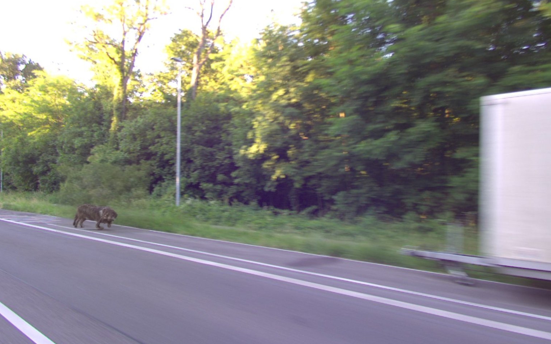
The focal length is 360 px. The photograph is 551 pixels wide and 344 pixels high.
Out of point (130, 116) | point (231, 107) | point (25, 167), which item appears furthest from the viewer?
point (25, 167)

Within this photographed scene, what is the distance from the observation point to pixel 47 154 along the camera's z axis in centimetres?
3278

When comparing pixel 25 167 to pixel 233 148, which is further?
pixel 25 167

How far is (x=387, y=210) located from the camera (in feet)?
45.7

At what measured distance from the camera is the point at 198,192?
22.7 m

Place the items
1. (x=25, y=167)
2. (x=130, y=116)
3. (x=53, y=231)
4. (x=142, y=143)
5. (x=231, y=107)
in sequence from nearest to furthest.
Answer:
(x=53, y=231) < (x=231, y=107) < (x=142, y=143) < (x=130, y=116) < (x=25, y=167)

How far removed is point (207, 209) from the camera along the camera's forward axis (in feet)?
58.6

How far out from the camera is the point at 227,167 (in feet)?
68.6

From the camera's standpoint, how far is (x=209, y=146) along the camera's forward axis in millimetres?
23148

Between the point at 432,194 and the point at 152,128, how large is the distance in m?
20.8

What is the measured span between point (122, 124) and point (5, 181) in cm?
2962

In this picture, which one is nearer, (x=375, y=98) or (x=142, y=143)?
(x=375, y=98)

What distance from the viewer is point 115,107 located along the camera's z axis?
1084 inches

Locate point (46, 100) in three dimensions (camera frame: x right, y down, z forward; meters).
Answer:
(-23.59, -7.20, 35.76)

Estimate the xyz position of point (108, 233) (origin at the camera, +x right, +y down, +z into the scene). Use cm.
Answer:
(-561, 202, 1172)

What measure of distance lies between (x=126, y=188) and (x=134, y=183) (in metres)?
0.33

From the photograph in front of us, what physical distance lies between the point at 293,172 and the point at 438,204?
592 cm

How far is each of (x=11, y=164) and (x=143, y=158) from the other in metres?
19.0

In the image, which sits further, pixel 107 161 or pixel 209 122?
pixel 107 161

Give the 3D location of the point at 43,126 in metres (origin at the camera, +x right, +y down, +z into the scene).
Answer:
(-28.27, -5.47, 42.13)

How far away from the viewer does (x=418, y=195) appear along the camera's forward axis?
13366 millimetres

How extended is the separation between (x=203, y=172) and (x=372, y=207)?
11.1m

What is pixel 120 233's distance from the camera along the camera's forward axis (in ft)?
39.3
